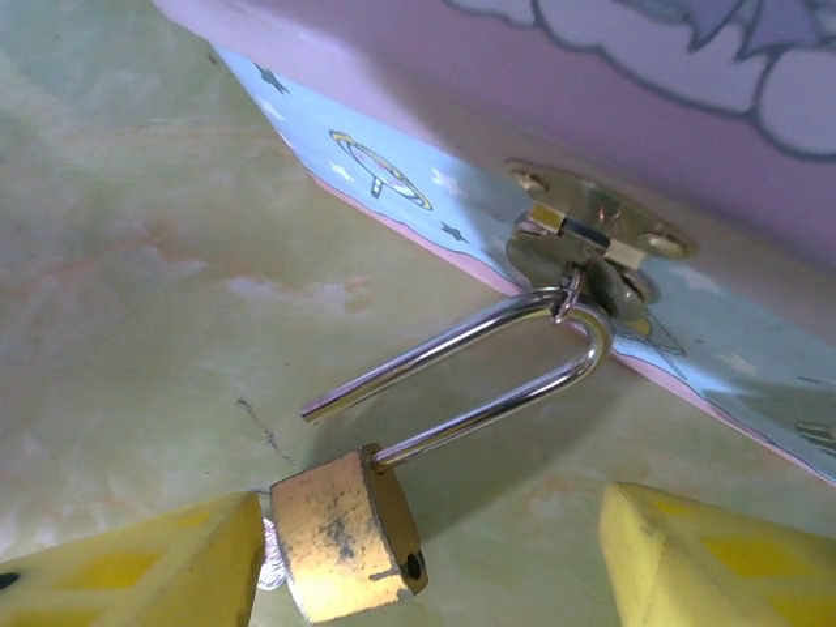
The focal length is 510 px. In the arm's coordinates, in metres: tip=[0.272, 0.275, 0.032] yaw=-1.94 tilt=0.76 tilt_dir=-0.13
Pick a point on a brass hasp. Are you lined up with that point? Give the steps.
Brass hasp: at (581, 234)
Going straight down, the gripper lands at: (451, 506)
Error right in the image ≈ 0.028 m
Error up in the image ≈ 0.036 m
Image right, in the arm's axes = (cos(yaw), sin(yaw)) = (cos(-1.94), sin(-1.94)) = (-0.361, -0.933)
Image up, in the arm's axes = (-sin(yaw), cos(yaw)) = (0.933, -0.361)
Move = error right · image right + error up · image up = 0.028 · (-0.361, -0.933) + 0.036 · (0.933, -0.361) = (0.023, -0.039) m
New position = tip + move = (0.272, 0.275) + (0.023, -0.039) = (0.295, 0.236) m
Length of the move = √(0.023² + (-0.039)²) = 0.045 m
Lined up (within 0.02 m)? 0.045 ≥ 0.02, so no
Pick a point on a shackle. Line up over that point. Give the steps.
Shackle: at (483, 413)
Going straight down, the gripper lands at: (451, 506)
Error right in the image ≈ 0.010 m
Error up in the image ≈ 0.019 m
Image right, in the arm's axes = (cos(yaw), sin(yaw)) = (cos(-1.94), sin(-1.94)) = (-0.361, -0.933)
Image up, in the arm's axes = (-sin(yaw), cos(yaw)) = (0.933, -0.361)
Move = error right · image right + error up · image up = 0.010 · (-0.361, -0.933) + 0.019 · (0.933, -0.361) = (0.014, -0.016) m
New position = tip + move = (0.272, 0.275) + (0.014, -0.016) = (0.286, 0.259) m
Length of the move = √(0.014² + (-0.016)²) = 0.021 m
Lined up to begin with (within 0.02 m)? 0.021 ≥ 0.02, so no
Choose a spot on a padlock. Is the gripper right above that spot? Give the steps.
Padlock: at (345, 533)
Going straight down, the gripper lands at: (451, 506)
Error right in the image ≈ -0.016 m
Error up in the image ≈ -0.004 m
Image right, in the arm's axes = (cos(yaw), sin(yaw)) = (cos(-1.94), sin(-1.94)) = (-0.361, -0.933)
Image up, in the arm's axes = (-sin(yaw), cos(yaw)) = (0.933, -0.361)
Move = error right · image right + error up · image up = -0.016 · (-0.361, -0.933) + (-0.004) · (0.933, -0.361) = (0.002, 0.016) m
New position = tip + move = (0.272, 0.275) + (0.002, 0.016) = (0.274, 0.291) m
Length of the move = √(0.002² + 0.016²) = 0.016 m
Lined up (within 0.02 m)? 0.016 < 0.02, so yes
